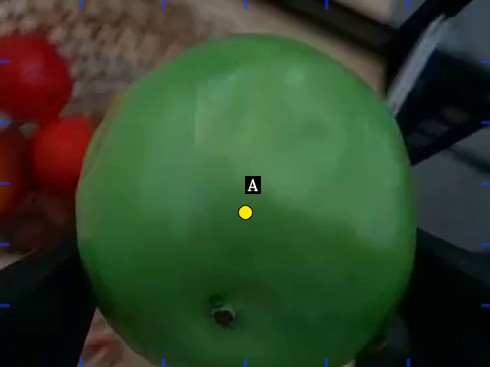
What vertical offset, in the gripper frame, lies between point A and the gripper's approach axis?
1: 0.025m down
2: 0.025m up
2

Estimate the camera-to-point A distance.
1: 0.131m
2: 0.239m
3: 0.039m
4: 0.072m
4

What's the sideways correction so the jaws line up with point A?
0.004m to the left

